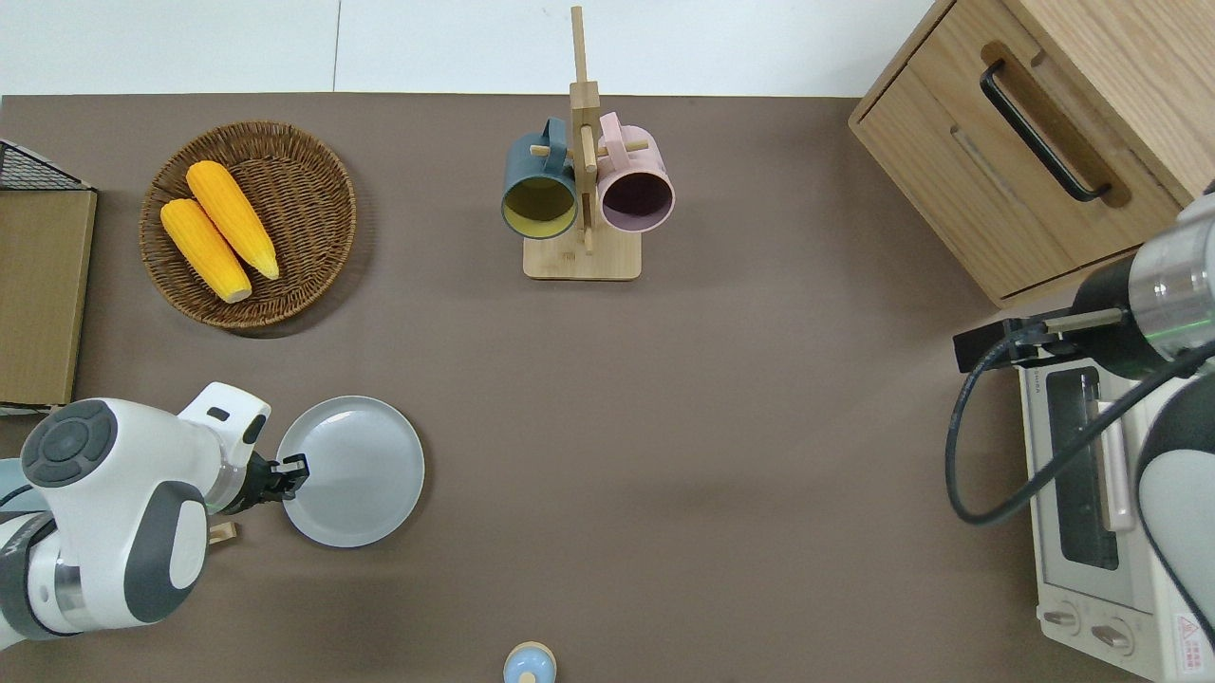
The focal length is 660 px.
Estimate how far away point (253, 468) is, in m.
0.682
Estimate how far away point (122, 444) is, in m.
0.497
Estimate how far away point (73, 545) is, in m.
0.482
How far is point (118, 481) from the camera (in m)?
0.492
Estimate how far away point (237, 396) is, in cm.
65.4
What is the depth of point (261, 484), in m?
0.694
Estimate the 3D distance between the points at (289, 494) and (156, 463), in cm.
30.3
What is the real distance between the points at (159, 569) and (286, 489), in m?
0.286
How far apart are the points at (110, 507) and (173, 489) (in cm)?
4.4
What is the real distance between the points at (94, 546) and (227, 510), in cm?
18.6
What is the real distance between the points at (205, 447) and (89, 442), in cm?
11.5
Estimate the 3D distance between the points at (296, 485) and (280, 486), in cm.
2.5
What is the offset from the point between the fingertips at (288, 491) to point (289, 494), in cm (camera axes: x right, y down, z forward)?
0.9, 0.0, -1.5
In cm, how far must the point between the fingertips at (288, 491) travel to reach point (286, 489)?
4.6
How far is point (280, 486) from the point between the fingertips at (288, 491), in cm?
5.3
